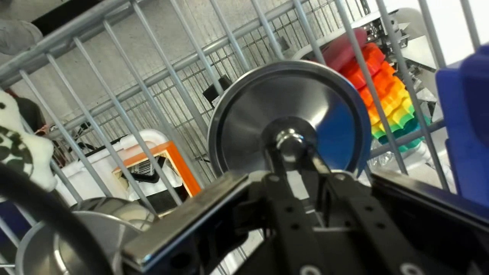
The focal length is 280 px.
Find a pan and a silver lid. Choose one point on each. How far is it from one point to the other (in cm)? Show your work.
Pan: at (41, 244), depth ≈ 18.4 cm
Silver lid: at (252, 111), depth ≈ 18.0 cm
Difference in the image plane ≈ 16.3 cm
Depth difference = 18.4 − 18.0 = 0.4 cm
Distance = √(difference in the image plane² + depth difference²) = √(16.3² + 0.4²) = 16.3 cm
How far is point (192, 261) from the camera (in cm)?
8.6
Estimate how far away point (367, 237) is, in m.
0.09
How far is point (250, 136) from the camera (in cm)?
18.6
